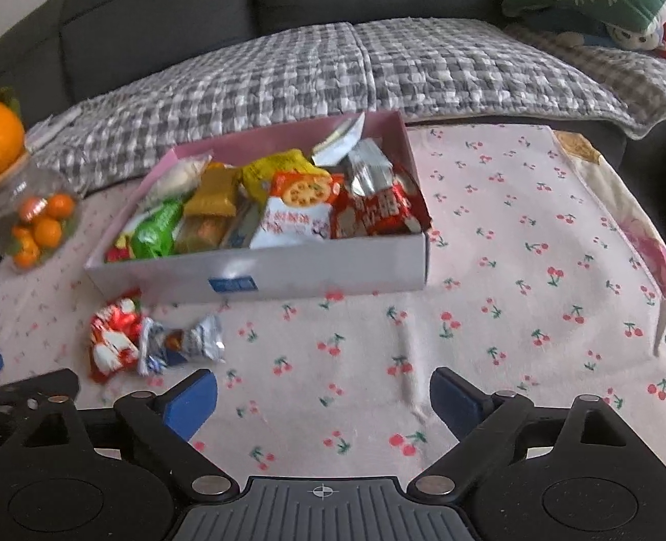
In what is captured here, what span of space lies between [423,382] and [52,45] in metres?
1.251

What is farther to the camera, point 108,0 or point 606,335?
point 108,0

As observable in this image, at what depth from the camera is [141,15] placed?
71.4 centimetres

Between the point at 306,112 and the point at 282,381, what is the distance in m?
0.293

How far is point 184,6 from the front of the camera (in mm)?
711

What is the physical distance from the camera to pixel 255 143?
1.232ft

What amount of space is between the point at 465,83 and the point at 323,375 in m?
0.351

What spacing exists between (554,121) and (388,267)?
12.08 inches

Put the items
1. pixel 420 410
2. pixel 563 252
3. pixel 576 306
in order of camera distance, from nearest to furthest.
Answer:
pixel 420 410
pixel 576 306
pixel 563 252

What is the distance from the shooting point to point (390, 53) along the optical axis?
17.06 inches

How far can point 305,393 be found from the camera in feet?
0.651

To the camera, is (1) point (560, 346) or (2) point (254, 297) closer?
(1) point (560, 346)

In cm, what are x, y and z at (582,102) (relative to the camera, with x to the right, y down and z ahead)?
(29.3, -19.9, 34.6)

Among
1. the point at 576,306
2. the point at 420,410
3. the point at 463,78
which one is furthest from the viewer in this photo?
the point at 463,78

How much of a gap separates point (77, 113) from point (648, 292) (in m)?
1.038

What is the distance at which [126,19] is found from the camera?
717mm

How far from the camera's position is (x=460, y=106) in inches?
14.44

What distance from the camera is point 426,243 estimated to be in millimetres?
213

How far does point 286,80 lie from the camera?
1.335 ft

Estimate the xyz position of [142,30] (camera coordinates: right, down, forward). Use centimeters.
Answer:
(-47.2, -60.7, 73.0)

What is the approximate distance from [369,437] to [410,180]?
0.454 ft

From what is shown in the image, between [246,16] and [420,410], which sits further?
[246,16]

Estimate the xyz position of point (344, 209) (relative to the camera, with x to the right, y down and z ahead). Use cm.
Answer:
(0.7, -3.9, 24.6)
